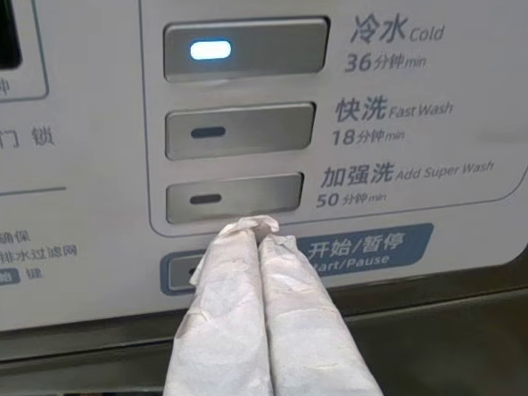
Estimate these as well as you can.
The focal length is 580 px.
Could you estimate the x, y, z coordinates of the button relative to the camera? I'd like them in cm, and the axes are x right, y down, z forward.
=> [1.1, -3.5, 9.0]
